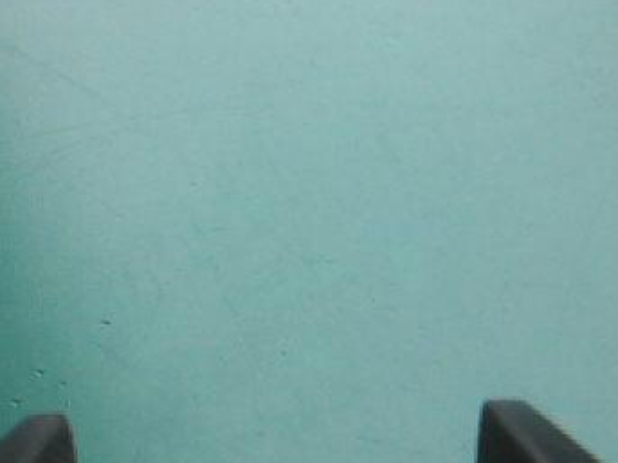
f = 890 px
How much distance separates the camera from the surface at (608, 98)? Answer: 391 millimetres.
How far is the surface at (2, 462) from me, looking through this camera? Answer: 99 millimetres.
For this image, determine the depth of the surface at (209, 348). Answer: 312 millimetres.
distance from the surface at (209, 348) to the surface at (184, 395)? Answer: 20 millimetres.
